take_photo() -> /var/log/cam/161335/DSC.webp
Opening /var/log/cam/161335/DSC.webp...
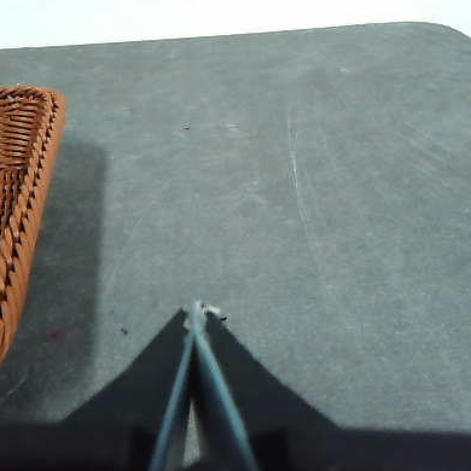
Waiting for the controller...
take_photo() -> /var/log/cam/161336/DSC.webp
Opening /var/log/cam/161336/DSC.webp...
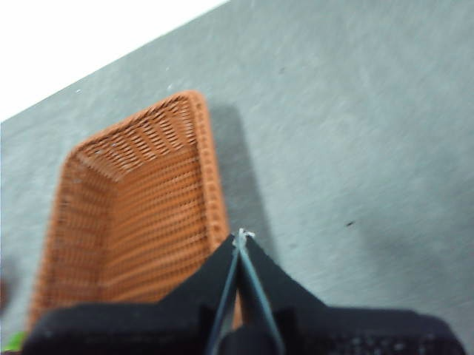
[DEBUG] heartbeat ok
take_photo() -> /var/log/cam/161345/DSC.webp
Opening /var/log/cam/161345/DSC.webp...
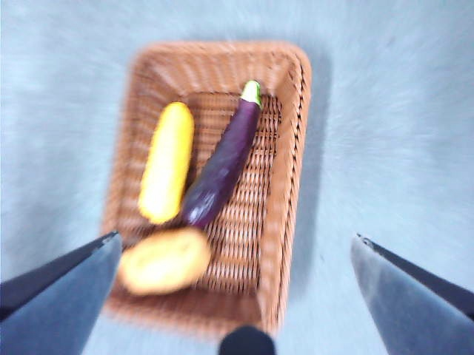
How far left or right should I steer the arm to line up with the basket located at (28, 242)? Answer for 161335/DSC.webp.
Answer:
left: 7.9 cm
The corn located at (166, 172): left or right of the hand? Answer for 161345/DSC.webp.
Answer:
left
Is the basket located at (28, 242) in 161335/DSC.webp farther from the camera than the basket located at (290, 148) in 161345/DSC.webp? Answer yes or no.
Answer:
no
